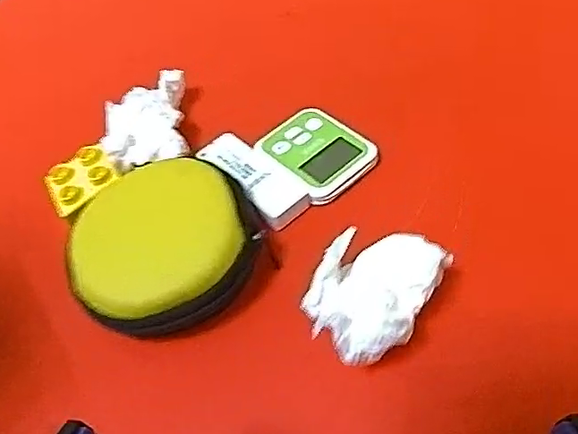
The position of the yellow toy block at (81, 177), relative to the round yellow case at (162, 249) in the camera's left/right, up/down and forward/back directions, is 5.2 centimetres left, 3.5 centimetres up and 3.7 centimetres forward.
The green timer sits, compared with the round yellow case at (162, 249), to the right in the photo.
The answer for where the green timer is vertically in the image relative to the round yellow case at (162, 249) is up.
